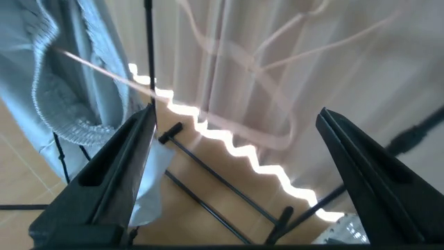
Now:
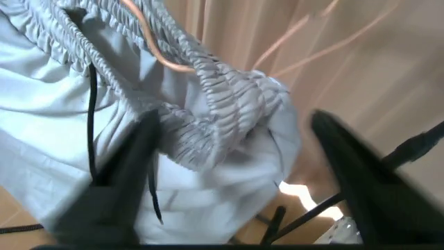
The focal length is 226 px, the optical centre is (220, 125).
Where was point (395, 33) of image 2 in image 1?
[399, 38]
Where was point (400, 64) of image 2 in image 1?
[405, 67]
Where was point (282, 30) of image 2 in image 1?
[293, 34]
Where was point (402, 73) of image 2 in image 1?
[407, 76]
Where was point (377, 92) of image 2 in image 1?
[383, 95]
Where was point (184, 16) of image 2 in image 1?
[204, 20]
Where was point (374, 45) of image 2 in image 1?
[380, 49]
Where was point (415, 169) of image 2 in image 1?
[423, 174]
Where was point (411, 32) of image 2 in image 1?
[414, 38]
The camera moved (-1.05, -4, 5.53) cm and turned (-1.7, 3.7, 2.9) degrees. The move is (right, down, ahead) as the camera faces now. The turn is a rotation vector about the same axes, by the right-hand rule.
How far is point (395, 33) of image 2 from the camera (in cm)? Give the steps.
In image 1: (399, 38)
Lens distortion: small
Corrected for the turn = (399, 38) rotated by (1.7, -3.7, -2.9) degrees = (374, 26)
Shift in x = 374 - 395 = -21 px
Pixels from centre = 374 - 220 = 154 px
Depth = (focal length * move right - pixels from centre * move ahead) / shift = (226 * (-1.05) - 154 * 5.53) / (-21) = (-237.3 - 851.62) / (-21) = -1088.92 / (-21) = 51.9 cm
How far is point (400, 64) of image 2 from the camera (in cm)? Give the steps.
In image 1: (405, 67)
Lens distortion: small
Corrected for the turn = (405, 67) rotated by (1.7, -3.7, -2.9) degrees = (380, 54)
Shift in x = 380 - 400 = -20 px
Pixels from centre = 380 - 220 = 160 px
Depth = (focal length * move right - pixels from centre * move ahead) / shift = (226 * (-1.05) - 160 * 5.53) / (-20) = (-237.3 - 884.8) / (-20) = -1122.1 / (-20) = 56.1 cm
